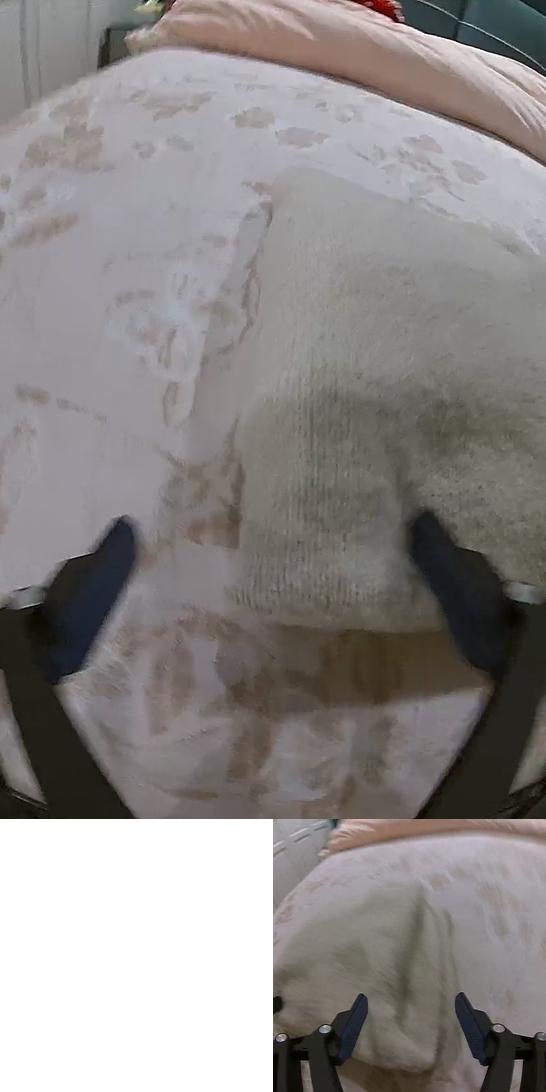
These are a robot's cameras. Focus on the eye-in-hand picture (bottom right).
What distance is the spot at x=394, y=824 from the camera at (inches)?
About 24.9 in.
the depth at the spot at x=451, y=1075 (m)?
About 0.127 m.
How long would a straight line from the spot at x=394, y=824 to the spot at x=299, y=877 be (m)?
About 1.037 m.
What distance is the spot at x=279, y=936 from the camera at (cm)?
About 33.1 cm.
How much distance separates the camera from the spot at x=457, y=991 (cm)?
About 17.4 cm.
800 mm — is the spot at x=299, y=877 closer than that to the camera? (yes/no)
No.
